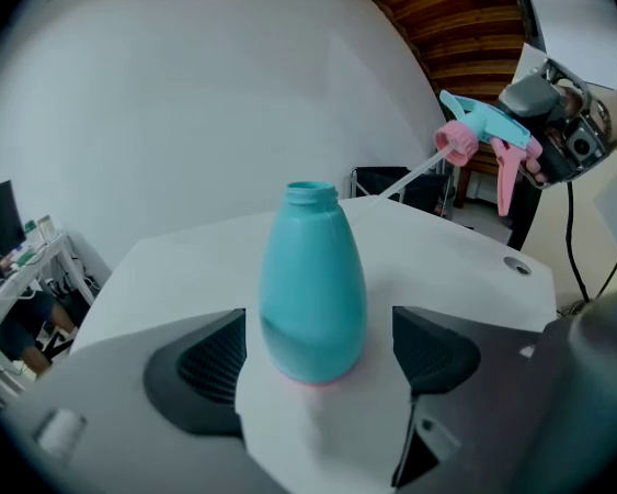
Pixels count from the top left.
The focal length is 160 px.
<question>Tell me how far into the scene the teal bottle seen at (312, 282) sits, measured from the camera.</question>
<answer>Depth: 0.071 meters.</answer>
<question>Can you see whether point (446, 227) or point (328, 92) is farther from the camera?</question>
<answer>That's point (328, 92).</answer>
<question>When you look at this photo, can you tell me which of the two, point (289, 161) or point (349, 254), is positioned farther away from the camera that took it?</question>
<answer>That would be point (289, 161).</answer>
